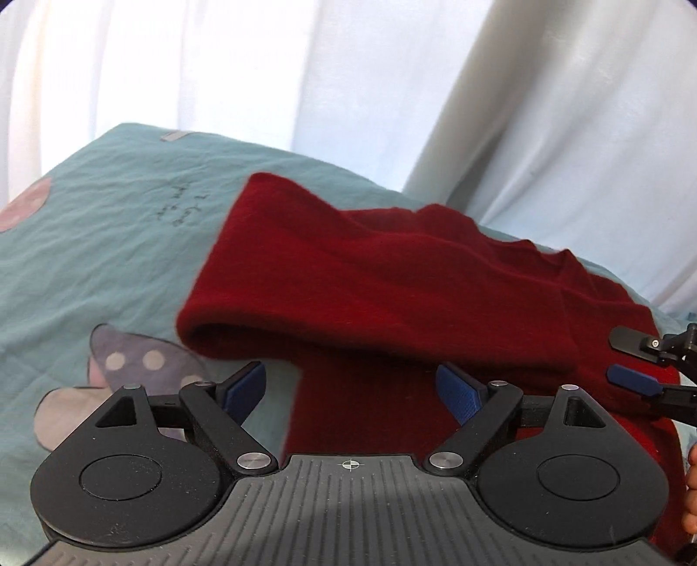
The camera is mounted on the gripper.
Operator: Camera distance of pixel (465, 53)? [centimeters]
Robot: 30.4 centimeters
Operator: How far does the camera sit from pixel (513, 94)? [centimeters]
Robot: 32.2 centimeters
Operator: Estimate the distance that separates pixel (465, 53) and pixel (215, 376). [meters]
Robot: 0.424 meters
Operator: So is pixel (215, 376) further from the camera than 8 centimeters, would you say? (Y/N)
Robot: Y
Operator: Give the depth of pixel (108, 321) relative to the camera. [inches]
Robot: 7.4 inches
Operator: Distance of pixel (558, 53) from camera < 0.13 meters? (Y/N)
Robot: N
